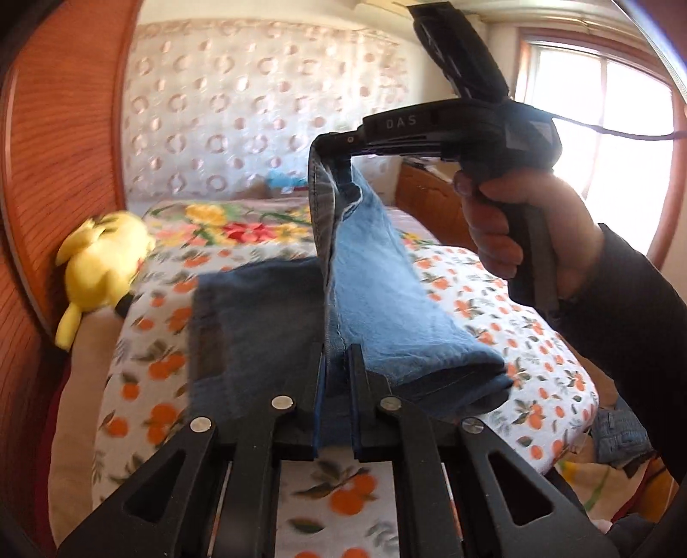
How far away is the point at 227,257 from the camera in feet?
1.301

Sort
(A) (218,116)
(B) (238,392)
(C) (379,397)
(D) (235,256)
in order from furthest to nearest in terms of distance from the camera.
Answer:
(A) (218,116)
(D) (235,256)
(B) (238,392)
(C) (379,397)

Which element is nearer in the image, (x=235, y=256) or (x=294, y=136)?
(x=235, y=256)

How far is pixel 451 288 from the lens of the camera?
0.437m

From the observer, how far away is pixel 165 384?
0.676 ft

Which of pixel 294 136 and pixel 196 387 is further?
pixel 294 136

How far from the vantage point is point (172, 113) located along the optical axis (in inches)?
51.40

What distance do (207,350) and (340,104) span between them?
84.09 inches

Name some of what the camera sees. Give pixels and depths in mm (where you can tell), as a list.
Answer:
- jeans (378, 292)
- bed (493, 308): 408 mm

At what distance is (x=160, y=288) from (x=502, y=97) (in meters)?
0.407

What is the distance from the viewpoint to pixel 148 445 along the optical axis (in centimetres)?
15.2

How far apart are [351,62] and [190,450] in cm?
234.7

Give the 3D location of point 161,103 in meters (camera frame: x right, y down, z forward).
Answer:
(-1.270, -1.334, 1.218)

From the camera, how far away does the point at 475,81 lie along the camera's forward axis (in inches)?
3.28

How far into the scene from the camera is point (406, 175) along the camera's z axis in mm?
2171

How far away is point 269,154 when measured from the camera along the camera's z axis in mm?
1808

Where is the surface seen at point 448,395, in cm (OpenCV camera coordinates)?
(9.1, 8.7, 19.1)

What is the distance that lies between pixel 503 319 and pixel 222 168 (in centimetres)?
202.1
